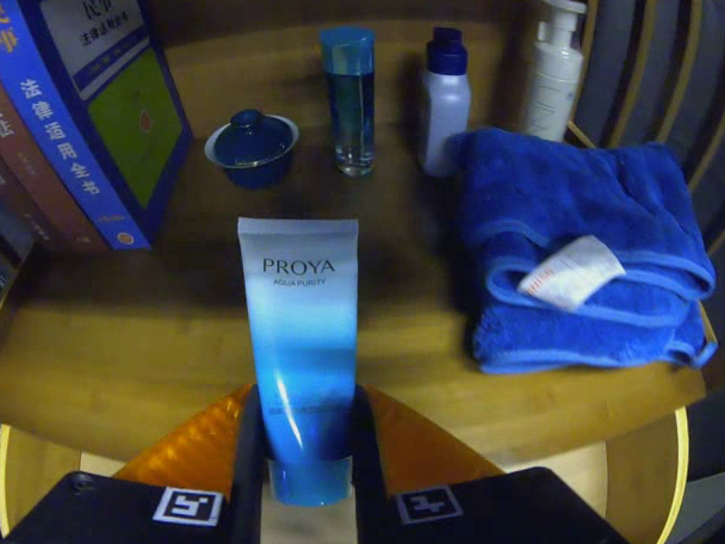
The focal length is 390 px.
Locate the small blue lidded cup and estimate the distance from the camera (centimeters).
(252, 147), 26.5 centimeters

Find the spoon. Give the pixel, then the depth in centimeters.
not in the image

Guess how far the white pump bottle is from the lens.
23.4 centimeters

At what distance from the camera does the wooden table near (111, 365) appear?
21.0 centimeters

